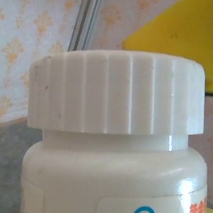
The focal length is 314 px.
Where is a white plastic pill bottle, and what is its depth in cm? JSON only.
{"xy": [112, 191], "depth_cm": 5.4}
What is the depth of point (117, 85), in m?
0.06
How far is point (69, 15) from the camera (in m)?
0.74
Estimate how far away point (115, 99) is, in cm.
5.5
